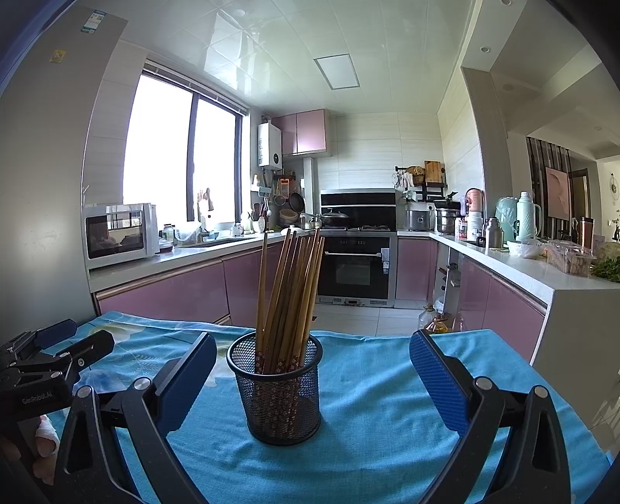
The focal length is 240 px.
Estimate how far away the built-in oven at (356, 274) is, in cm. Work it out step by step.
Physical size ≈ 75.3 cm
Edge pixels: (355, 305), (358, 231)
Apparent size = √((358 - 355)² + (305 - 231)²) = 74 px
Depth = focal length · physical size / apparent size = 240 · 75.3 / 74 = 244.2 cm
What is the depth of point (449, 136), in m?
1.853
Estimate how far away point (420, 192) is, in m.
2.403
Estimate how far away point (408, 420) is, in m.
0.199
